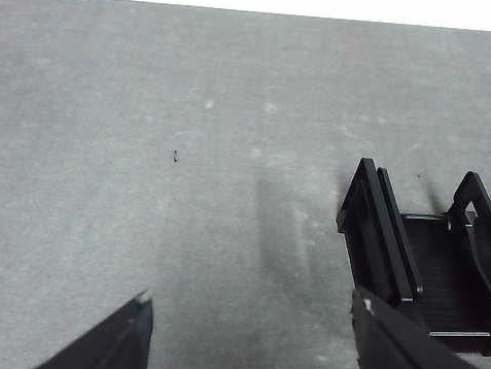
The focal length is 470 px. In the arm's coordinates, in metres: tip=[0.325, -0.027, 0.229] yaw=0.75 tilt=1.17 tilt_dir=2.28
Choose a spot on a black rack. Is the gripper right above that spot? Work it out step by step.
Black rack: at (472, 264)
Going straight down, the gripper lands: below the picture
Gap right in the picture ≈ 0.185 m
Gap up in the picture ≈ 0.156 m
Picture right, in the arm's axes = (cos(yaw), sin(yaw)) = (cos(0.75), sin(0.75)) = (0.732, 0.682)
Picture up, in the arm's axes = (-sin(yaw), cos(yaw)) = (-0.682, 0.732)
Move = gap right · picture right + gap up · picture up = 0.185 · (0.732, 0.682) + 0.156 · (-0.682, 0.732) = (0.029, 0.240) m
New position = tip + move = (0.325, -0.027) + (0.029, 0.240) = (0.354, 0.213) m
Distance to move = √(0.029² + 0.240²) = 0.242 m
Lined up (within 0.02 m)? 0.242 ≥ 0.02, so no
